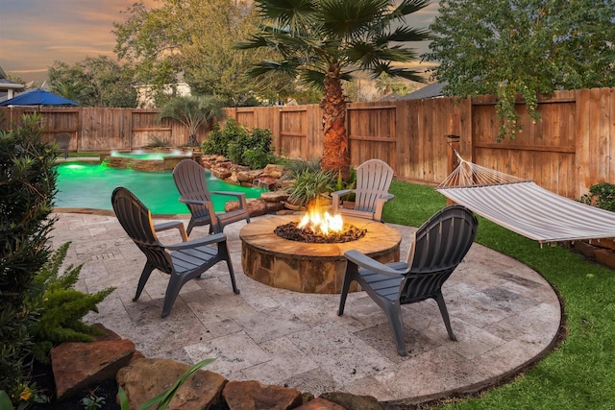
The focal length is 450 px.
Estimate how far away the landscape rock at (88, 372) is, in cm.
202.3
